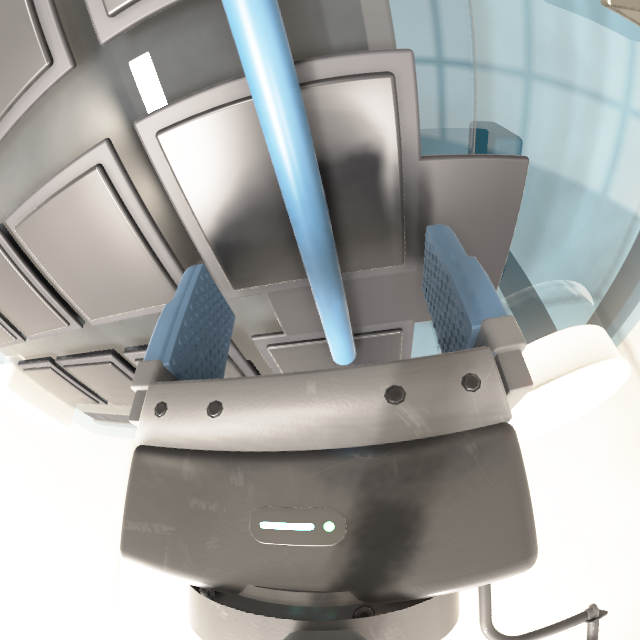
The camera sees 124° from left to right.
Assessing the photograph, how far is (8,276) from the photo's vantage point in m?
0.13

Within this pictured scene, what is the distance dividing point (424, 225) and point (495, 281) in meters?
0.07

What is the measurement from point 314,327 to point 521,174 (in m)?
0.15

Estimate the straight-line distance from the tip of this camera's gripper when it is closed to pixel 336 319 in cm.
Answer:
3.4

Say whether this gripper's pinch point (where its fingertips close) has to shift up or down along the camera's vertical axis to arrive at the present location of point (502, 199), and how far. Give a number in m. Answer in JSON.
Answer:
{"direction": "up", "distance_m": 0.037}

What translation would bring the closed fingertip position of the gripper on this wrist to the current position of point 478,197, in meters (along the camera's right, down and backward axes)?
(0.073, -0.036, 0.016)

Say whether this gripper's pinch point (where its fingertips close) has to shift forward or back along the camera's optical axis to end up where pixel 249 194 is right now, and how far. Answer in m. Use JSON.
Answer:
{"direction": "back", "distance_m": 0.018}

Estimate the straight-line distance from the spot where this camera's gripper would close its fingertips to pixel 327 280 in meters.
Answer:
0.006

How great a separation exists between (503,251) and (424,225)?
53 millimetres

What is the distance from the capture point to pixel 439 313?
11.1 centimetres

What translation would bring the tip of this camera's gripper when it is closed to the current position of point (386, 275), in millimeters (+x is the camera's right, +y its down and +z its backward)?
(36, -4, -23)

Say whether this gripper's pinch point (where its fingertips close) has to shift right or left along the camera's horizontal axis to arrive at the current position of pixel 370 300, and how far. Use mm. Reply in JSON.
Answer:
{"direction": "right", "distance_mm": 30}

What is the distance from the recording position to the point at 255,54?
0.197 feet

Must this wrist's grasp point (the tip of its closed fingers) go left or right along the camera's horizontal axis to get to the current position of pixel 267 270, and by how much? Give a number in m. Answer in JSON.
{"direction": "left", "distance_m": 0.025}

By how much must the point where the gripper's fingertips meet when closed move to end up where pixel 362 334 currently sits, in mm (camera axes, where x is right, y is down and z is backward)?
(29, 29, -61)

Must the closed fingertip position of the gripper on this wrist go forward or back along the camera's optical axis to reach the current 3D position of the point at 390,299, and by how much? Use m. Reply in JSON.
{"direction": "forward", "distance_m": 0.037}

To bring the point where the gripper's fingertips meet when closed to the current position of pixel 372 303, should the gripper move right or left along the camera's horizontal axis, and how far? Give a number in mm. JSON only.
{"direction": "right", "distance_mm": 31}

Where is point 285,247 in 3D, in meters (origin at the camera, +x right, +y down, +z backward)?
(-0.016, -0.034, -0.134)

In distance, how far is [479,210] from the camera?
4.68 inches

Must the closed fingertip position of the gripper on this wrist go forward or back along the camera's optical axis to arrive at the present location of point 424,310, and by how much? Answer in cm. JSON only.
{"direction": "forward", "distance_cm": 4.5}
